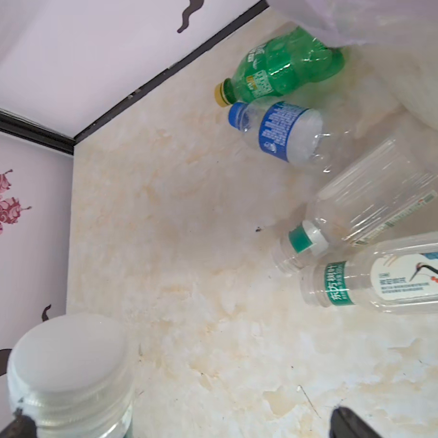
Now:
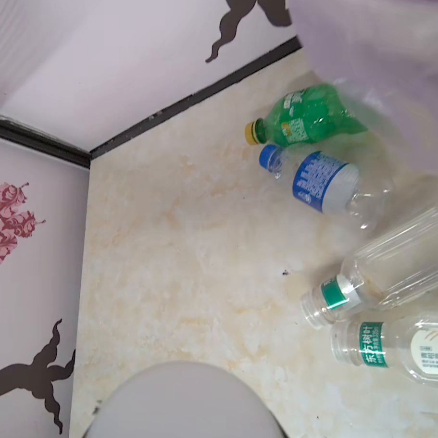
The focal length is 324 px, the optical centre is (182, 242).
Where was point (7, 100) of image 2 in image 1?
out of view
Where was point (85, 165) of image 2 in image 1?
[69, 151]
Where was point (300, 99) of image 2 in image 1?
[263, 51]
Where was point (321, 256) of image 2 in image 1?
[292, 208]
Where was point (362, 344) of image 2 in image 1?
[327, 283]
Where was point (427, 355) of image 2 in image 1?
[385, 281]
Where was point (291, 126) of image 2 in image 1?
[255, 79]
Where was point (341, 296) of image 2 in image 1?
[307, 241]
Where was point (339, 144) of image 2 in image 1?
[304, 93]
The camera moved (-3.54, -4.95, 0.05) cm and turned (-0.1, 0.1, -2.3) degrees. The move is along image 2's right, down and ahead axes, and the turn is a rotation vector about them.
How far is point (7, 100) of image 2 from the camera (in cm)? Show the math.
Match in image 1: out of view, so can't triangulate
Depth ≈ 67.7 cm
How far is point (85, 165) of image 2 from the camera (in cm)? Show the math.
Match in image 1: (69, 151)
Lens distortion: small, but non-square pixels can throw off triangulation
Depth ≈ 87.8 cm
